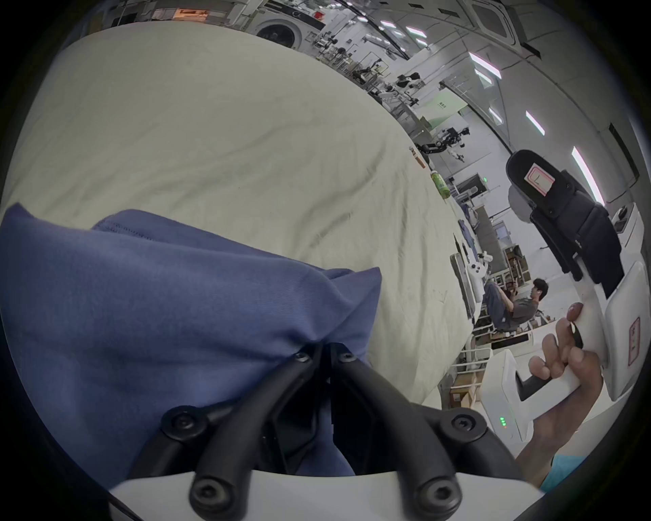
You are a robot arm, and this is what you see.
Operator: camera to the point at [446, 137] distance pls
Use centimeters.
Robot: 301.1 cm.
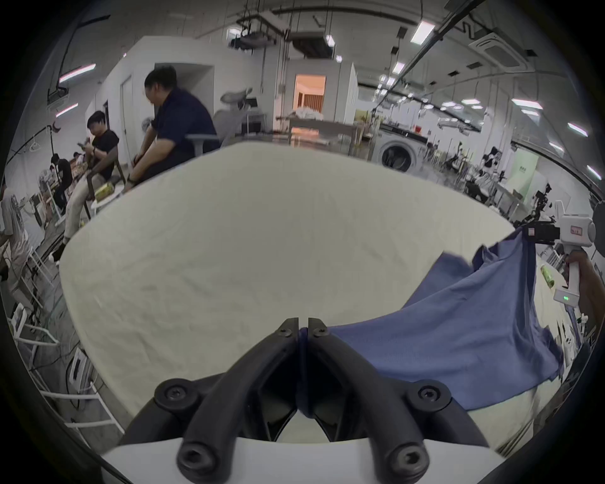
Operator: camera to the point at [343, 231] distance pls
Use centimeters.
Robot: 34.7 cm.
